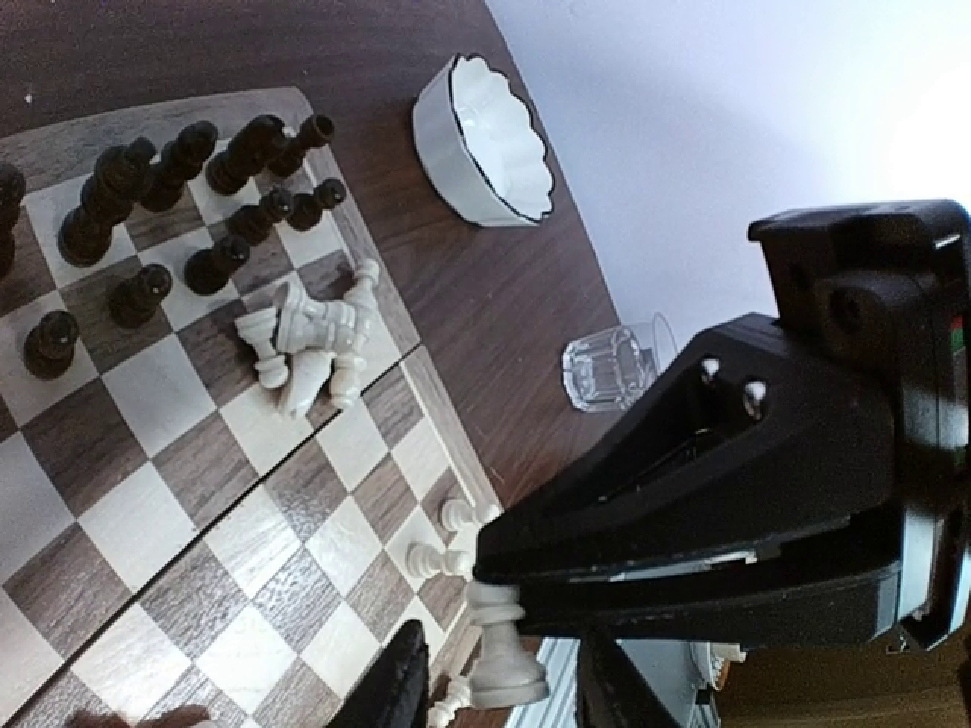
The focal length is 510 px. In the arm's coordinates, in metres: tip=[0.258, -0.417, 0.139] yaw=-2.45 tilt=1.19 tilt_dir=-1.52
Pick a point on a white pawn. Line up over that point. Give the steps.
White pawn: at (457, 516)
Going straight down, the gripper lands at: (248, 606)
Offset right in the image ~ 0.103 m
Offset up in the image ~ 0.048 m
Image right, in the arm's axes = (cos(yaw), sin(yaw)) = (cos(-2.45), sin(-2.45)) = (-0.770, -0.638)
Image up, in the arm's axes = (-sin(yaw), cos(yaw)) = (0.638, -0.770)
Move = offset right * image right + offset up * image up = 0.103 * (-0.770, -0.638) + 0.048 * (0.638, -0.770) = (-0.049, -0.103) m
Target = tip + move = (0.258, -0.417) + (-0.049, -0.103) = (0.209, -0.520) m
Length of the move = sqrt((-0.049)**2 + (-0.103)**2) = 0.114 m
Lined up to begin with (within 0.02 m)? 0.114 >= 0.02, so no
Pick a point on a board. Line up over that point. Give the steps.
Board: at (204, 545)
Going straight down, the gripper lands at: (248, 606)
Offset right in the image ~ -0.019 m
Offset up in the image ~ 0.018 m
Image right, in the arm's axes = (cos(yaw), sin(yaw)) = (cos(-2.45), sin(-2.45)) = (-0.770, -0.638)
Image up, in the arm's axes = (-sin(yaw), cos(yaw)) = (0.638, -0.770)
Move = offset right * image right + offset up * image up = -0.019 * (-0.770, -0.638) + 0.018 * (0.638, -0.770) = (0.026, -0.002) m
Target = tip + move = (0.258, -0.417) + (0.026, -0.002) = (0.284, -0.419) m
Length of the move = sqrt(0.026**2 + (-0.002)**2) = 0.026 m
Lined up to begin with (within 0.02 m)? 0.026 >= 0.02, so no
